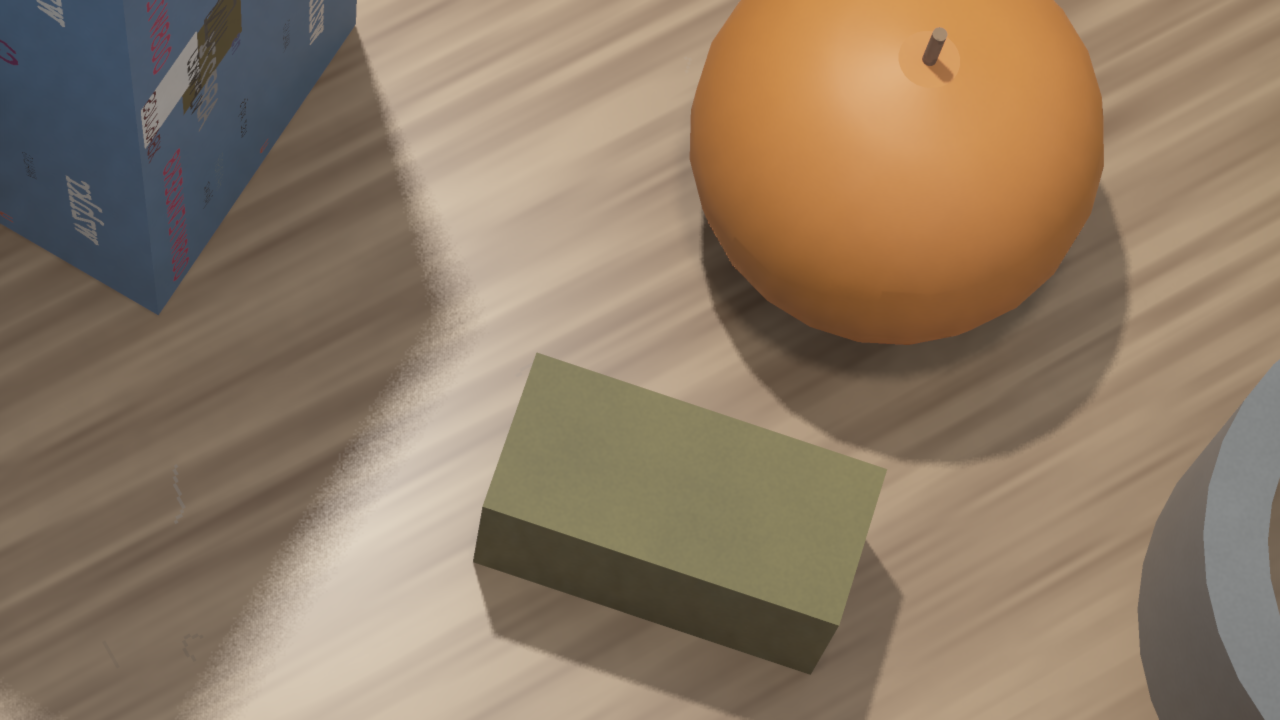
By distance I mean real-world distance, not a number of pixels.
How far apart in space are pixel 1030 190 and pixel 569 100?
0.102 m

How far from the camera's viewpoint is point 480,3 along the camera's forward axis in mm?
647

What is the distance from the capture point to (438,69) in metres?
0.642

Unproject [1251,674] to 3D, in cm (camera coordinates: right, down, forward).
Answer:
(10.1, 5.2, 56.7)

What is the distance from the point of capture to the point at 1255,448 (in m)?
0.580

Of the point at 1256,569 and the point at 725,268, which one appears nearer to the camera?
the point at 1256,569

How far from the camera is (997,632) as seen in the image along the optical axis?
616 mm

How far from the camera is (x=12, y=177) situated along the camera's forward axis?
23.42 inches

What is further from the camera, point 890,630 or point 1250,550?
point 890,630

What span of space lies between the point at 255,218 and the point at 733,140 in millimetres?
96

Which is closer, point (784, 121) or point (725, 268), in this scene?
point (784, 121)

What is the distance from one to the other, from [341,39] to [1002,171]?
0.441 ft

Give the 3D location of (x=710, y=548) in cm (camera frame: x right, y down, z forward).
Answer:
(1.2, 3.2, 58.0)

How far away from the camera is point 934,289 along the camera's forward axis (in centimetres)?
58.5

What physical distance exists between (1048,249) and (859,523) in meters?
0.058

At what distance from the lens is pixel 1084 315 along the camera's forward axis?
637 mm

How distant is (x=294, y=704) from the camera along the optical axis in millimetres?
599
